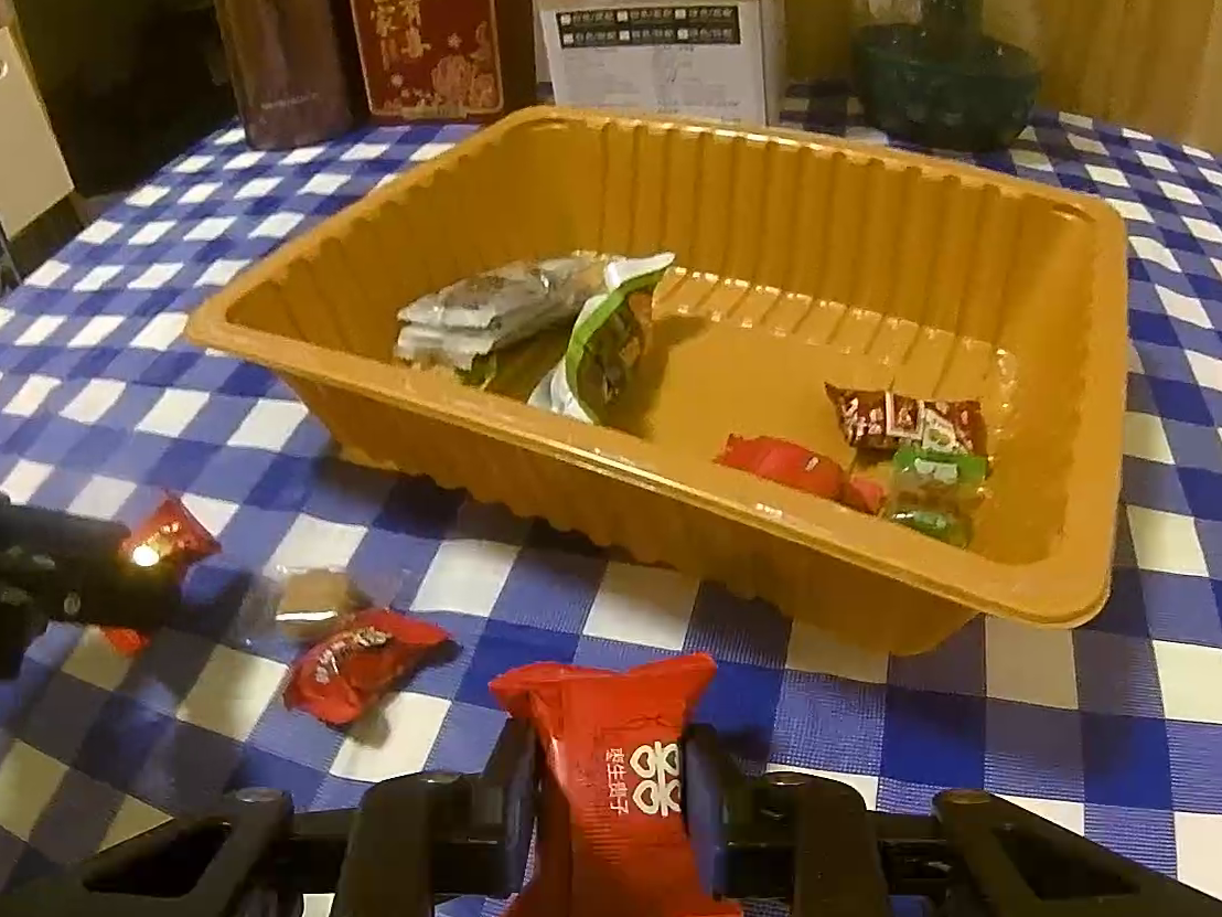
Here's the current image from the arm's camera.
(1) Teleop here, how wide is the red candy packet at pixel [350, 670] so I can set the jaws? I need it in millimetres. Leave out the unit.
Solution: 21
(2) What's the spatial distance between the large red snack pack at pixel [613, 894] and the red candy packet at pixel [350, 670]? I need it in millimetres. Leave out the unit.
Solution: 109
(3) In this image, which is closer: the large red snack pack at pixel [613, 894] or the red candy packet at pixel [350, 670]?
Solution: large red snack pack
